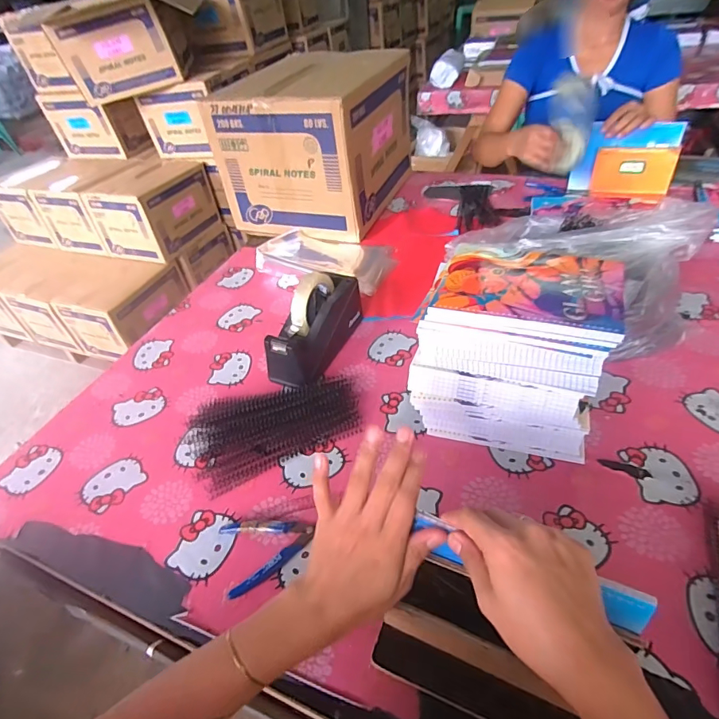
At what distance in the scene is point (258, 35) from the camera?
2.297 meters

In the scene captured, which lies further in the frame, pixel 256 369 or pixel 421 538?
pixel 256 369

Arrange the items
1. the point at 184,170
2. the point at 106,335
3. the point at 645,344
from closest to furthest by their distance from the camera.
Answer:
the point at 645,344 → the point at 106,335 → the point at 184,170

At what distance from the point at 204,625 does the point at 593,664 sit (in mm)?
379

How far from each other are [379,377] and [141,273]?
69.55 inches

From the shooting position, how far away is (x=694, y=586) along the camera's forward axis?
45.4 centimetres

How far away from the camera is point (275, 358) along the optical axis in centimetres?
69.8

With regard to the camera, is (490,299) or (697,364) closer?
(490,299)

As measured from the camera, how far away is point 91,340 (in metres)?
2.135

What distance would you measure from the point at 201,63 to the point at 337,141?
190.3 centimetres

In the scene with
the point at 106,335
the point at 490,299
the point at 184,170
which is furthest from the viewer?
the point at 184,170

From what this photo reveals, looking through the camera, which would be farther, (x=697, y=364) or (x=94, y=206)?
(x=94, y=206)

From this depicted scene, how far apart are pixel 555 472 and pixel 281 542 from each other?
13.69 inches

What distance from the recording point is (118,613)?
503 mm

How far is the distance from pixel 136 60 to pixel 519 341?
230.3cm

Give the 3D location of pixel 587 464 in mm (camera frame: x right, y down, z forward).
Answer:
(286, 131, 563)

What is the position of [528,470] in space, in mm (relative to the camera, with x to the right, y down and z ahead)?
(214, 141, 568)

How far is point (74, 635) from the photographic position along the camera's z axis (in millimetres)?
1428

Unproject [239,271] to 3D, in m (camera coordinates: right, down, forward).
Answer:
(-0.276, -0.201, 1.027)

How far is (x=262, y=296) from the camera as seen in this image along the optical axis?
943 mm

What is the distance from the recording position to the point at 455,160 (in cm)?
235.6

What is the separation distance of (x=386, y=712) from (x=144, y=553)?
32.5 centimetres

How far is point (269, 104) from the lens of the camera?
917 mm
